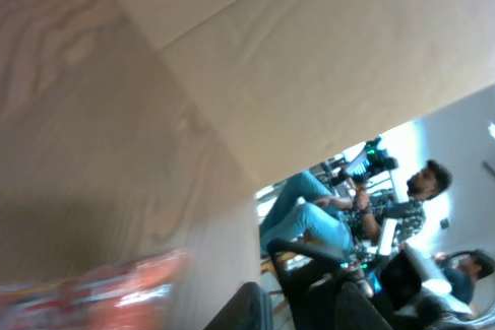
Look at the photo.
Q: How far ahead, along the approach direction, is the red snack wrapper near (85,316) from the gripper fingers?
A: 11.7 cm.
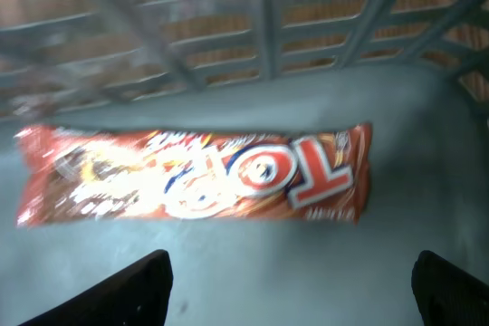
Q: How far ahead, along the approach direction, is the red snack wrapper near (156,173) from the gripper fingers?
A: 5.6 cm.
